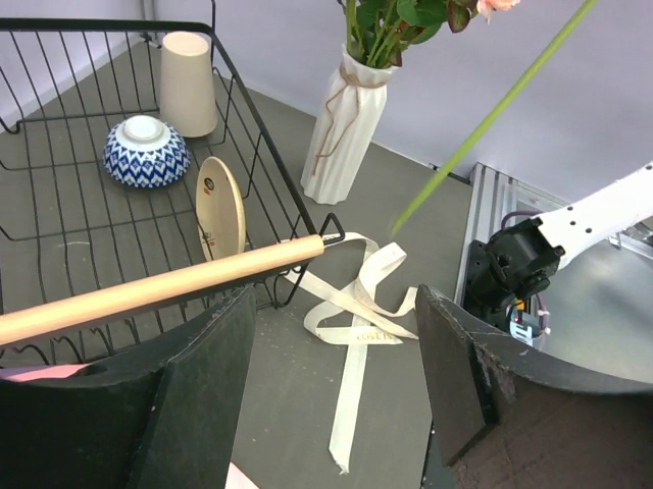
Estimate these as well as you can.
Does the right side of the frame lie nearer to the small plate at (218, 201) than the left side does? No.
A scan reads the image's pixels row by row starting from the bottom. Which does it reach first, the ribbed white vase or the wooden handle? The wooden handle.
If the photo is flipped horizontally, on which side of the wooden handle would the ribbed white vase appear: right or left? Left.
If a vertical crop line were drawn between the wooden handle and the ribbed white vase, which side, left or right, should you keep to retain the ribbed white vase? Right.
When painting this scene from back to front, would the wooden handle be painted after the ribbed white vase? Yes.
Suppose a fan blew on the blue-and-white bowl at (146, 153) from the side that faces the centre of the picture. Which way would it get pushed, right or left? Left.
